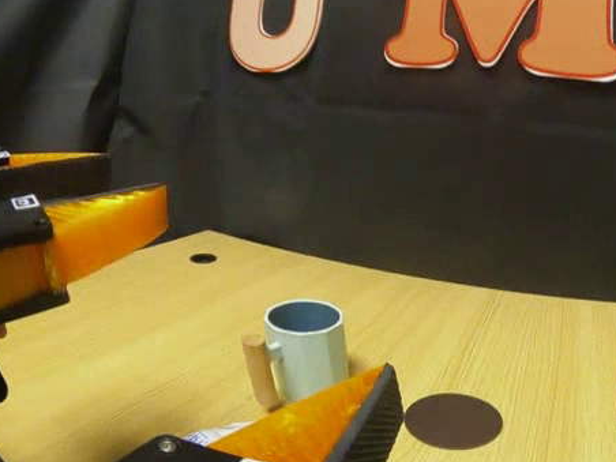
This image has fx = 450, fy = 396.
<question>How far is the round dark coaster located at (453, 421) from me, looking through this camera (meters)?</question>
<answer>0.327 meters</answer>
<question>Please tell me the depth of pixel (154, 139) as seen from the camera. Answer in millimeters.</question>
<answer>891 millimeters</answer>
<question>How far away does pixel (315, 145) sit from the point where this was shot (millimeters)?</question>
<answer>749 millimeters</answer>
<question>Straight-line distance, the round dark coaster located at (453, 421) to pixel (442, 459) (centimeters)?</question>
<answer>5.1 centimeters</answer>
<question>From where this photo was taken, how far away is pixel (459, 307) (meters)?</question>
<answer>0.557 meters</answer>
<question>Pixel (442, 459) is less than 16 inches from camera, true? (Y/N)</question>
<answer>Y</answer>
